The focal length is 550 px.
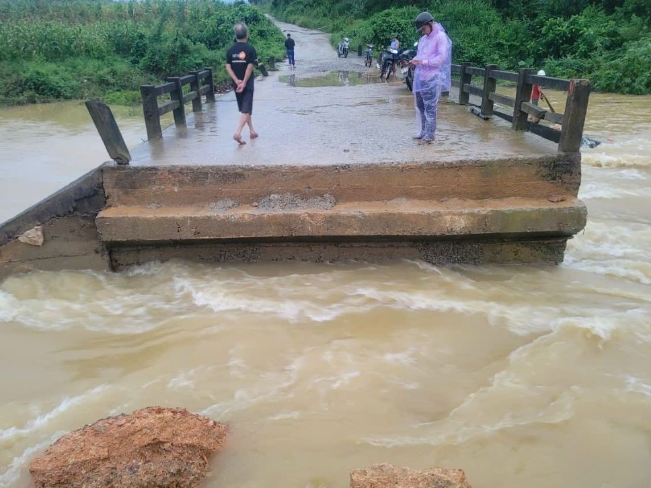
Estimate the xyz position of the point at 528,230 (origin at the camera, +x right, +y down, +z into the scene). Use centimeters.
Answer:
(191, -12, 521)

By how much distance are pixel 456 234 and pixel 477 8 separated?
3163 cm

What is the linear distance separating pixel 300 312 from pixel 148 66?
24.0m

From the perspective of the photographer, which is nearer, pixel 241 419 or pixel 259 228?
pixel 241 419

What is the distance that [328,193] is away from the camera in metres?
5.37

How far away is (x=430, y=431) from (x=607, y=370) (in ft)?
5.09

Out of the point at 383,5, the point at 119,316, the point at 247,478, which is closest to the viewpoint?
the point at 247,478

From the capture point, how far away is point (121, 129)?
1569cm

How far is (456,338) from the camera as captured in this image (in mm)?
4493

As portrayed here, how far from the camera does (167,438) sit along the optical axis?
294 centimetres

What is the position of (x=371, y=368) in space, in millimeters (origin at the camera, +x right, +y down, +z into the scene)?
(340, 920, 4080)

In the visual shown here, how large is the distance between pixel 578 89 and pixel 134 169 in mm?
4250

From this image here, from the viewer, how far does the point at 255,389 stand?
3878 mm

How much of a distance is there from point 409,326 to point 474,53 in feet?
83.3

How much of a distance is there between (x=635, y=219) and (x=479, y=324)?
4.69 meters

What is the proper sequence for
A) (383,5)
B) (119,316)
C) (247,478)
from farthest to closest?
(383,5) > (119,316) > (247,478)

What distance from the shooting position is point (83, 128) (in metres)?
16.6

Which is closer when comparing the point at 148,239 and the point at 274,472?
the point at 274,472

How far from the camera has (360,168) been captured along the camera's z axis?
529cm

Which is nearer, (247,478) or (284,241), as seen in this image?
(247,478)

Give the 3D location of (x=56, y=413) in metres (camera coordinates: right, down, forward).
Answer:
(-1.80, 1.13, 3.69)

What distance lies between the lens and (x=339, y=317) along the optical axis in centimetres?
482

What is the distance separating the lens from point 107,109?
5376 millimetres
